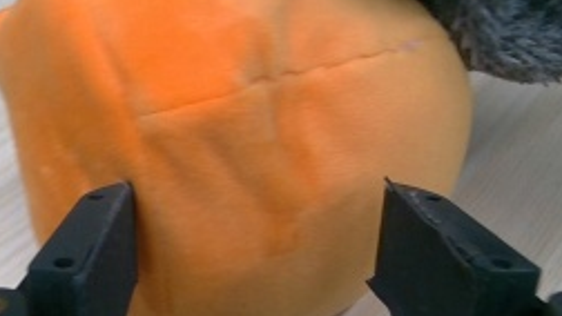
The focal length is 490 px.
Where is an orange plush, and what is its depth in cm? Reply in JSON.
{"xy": [219, 76], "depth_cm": 11.9}
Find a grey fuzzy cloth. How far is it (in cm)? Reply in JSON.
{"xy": [551, 1], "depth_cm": 14.3}
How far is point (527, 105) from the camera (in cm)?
22.1
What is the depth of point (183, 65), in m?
0.12
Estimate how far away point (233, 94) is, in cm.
11.8
